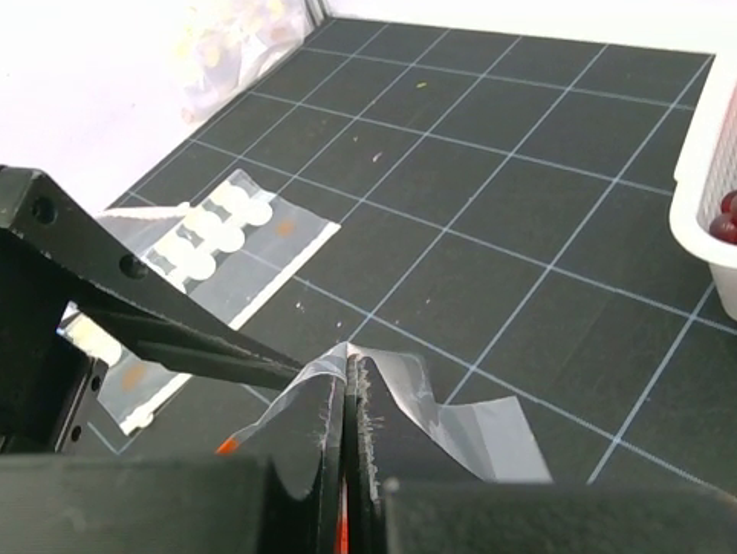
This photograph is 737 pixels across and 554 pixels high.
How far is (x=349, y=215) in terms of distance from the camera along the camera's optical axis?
0.59m

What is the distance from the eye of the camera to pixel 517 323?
0.45 metres

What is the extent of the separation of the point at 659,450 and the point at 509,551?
0.38m

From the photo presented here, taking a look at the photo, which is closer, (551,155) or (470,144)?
(551,155)

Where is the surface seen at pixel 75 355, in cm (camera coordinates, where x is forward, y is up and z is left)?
(20.7, -2.8, 10.3)

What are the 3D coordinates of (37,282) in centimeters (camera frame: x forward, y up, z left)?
(17.7, -0.2, 10.0)

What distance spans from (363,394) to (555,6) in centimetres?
68.6

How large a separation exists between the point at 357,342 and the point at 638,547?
0.46 meters

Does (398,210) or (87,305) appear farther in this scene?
(398,210)

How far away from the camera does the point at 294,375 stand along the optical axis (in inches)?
8.32

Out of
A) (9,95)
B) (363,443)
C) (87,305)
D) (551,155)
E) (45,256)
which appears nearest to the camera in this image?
(363,443)

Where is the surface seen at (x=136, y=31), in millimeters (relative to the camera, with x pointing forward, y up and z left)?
(752, 308, 291)

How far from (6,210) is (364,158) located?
1.675ft

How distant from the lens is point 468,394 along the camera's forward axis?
426 millimetres

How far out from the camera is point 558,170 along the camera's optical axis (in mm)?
544

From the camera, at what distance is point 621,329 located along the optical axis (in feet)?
1.38

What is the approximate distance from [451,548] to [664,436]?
0.39m

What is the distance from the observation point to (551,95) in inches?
24.38

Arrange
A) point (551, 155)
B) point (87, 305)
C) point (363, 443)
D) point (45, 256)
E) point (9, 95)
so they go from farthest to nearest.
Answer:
point (9, 95) → point (551, 155) → point (87, 305) → point (45, 256) → point (363, 443)

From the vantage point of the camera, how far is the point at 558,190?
528 millimetres

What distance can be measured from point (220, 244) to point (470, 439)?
0.34 meters

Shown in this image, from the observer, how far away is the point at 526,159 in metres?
0.57

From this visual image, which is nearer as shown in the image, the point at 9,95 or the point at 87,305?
the point at 87,305
